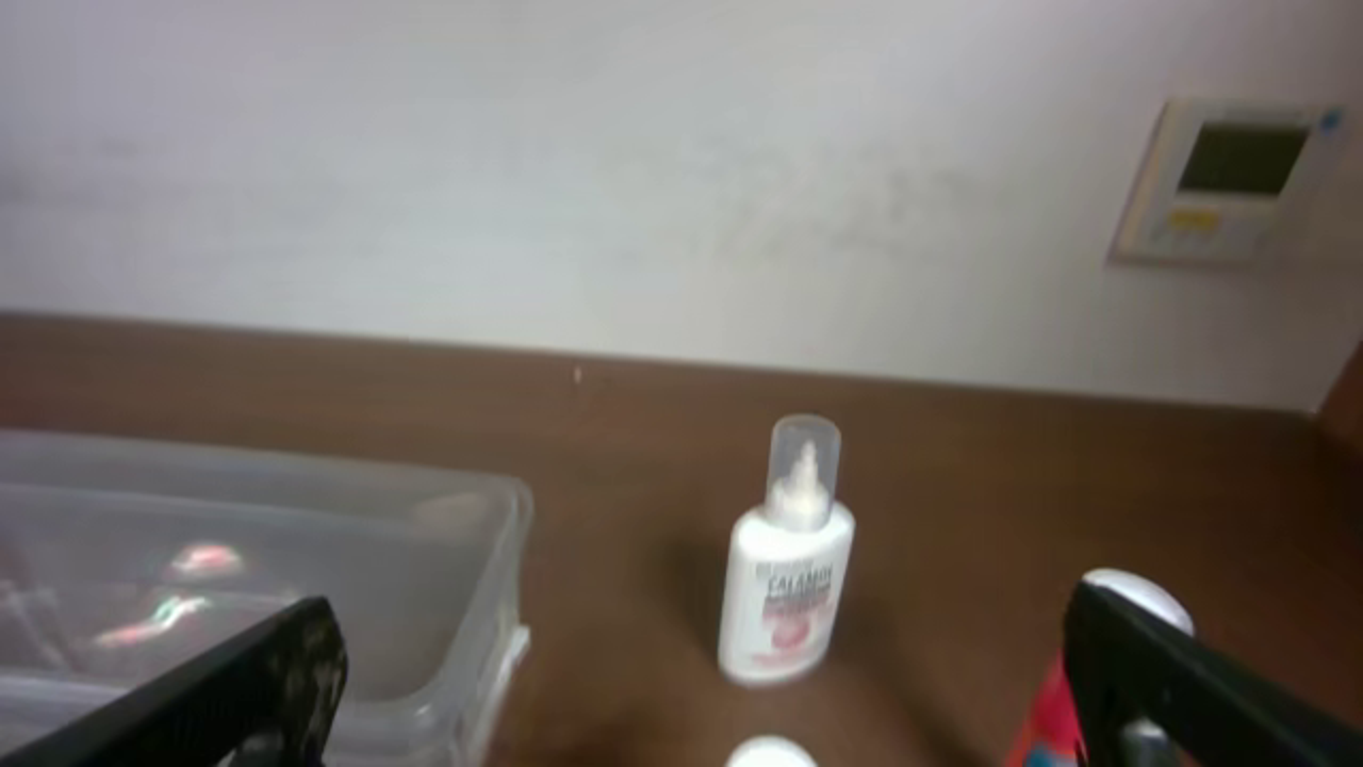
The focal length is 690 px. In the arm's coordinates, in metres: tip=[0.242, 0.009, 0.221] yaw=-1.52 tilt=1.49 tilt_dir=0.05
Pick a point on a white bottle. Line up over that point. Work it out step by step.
White bottle: pixel (793, 535)
Spot straight below the gripper: below the picture
Offset right in the picture ~ 0.060 m
Offset up in the picture ~ 0.176 m
Picture right, in the arm's axes = (cos(yaw), sin(yaw)) = (cos(-1.52), sin(-1.52)) = (0.051, -0.999)
Picture up, in the arm's axes = (-sin(yaw), cos(yaw)) = (0.999, 0.051)
Move = offset right * picture right + offset up * picture up = 0.060 * (0.051, -0.999) + 0.176 * (0.999, 0.051) = (0.179, -0.051) m
Goal = tip + move = (0.242, 0.009) + (0.179, -0.051) = (0.421, -0.042) m
Length of the move = sqrt(0.179**2 + (-0.051)**2) = 0.186 m
Already lined up (within 0.02 m)? 0.186 >= 0.02, so no
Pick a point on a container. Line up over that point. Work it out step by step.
Container: pixel (167, 540)
Spot straight below the gripper: below the picture
Offset right in the picture ~ -0.265 m
Offset up in the picture ~ 0.214 m
Picture right, in the arm's axes = (cos(yaw), sin(yaw)) = (cos(-1.52), sin(-1.52)) = (0.051, -0.999)
Picture up, in the arm's axes = (-sin(yaw), cos(yaw)) = (0.999, 0.051)
Move = offset right * picture right + offset up * picture up = -0.265 * (0.051, -0.999) + 0.214 * (0.999, 0.051) = (0.200, 0.276) m
Goal = tip + move = (0.242, 0.009) + (0.200, 0.276) = (0.442, 0.285) m
Length of the move = sqrt(0.200**2 + 0.276**2) = 0.341 m
Already lined up (within 0.02 m)? 0.341 >= 0.02, so no
